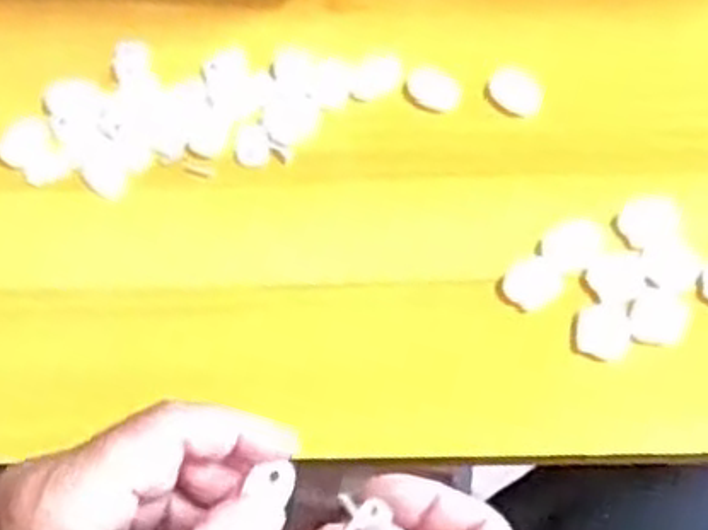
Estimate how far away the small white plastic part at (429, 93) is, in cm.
46.9
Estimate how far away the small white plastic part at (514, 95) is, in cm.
46.6
